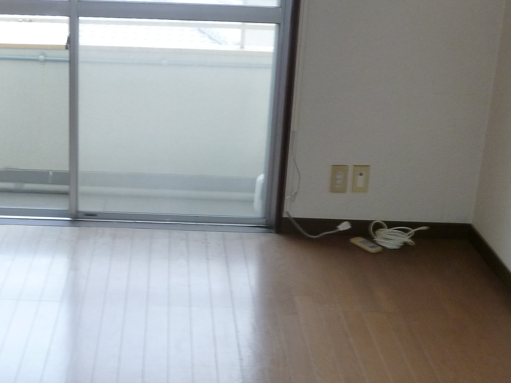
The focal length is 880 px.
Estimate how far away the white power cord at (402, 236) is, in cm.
371.5
